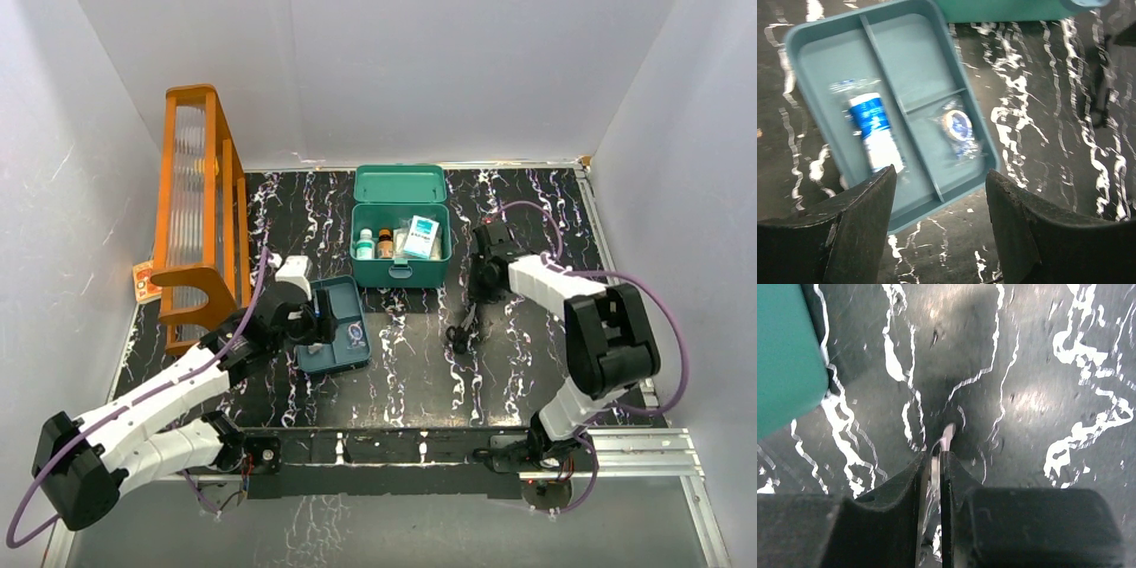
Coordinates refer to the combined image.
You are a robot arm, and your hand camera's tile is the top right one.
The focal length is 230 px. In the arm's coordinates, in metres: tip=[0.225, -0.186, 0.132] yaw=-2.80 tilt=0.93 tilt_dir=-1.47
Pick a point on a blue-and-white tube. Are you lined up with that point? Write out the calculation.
Blue-and-white tube: at (875, 133)
Going straight down, the gripper lands at: (909, 162)
Gap right in the picture ≈ -0.037 m
Gap up in the picture ≈ 0.030 m
Picture right, in the arm's axes = (cos(yaw), sin(yaw)) = (cos(-2.80), sin(-2.80)) = (-0.942, -0.335)
Picture up, in the arm's axes = (-sin(yaw), cos(yaw)) = (0.335, -0.942)
Move = gap right * picture right + gap up * picture up = -0.037 * (-0.942, -0.335) + 0.030 * (0.335, -0.942) = (0.045, -0.016) m
New position = tip + move = (0.225, -0.186) + (0.045, -0.016) = (0.270, -0.202) m
Distance to move = sqrt(0.045^2 + (-0.016)^2) = 0.048 m
Lined up (within 0.02 m)? 0.048 >= 0.02, so no
